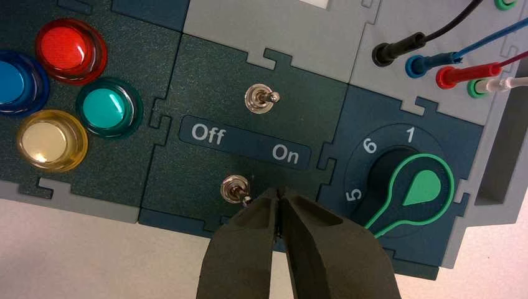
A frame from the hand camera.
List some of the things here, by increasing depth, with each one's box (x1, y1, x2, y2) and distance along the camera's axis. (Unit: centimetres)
red push button: [35, 19, 108, 85], 12.8 cm
yellow push button: [17, 110, 88, 172], 13.1 cm
green push button: [83, 88, 125, 128], 13.2 cm
metal toggle switch: [245, 83, 280, 114], 14.8 cm
green push button: [403, 170, 441, 206], 14.9 cm
metal toggle switch: [220, 175, 252, 206], 15.3 cm

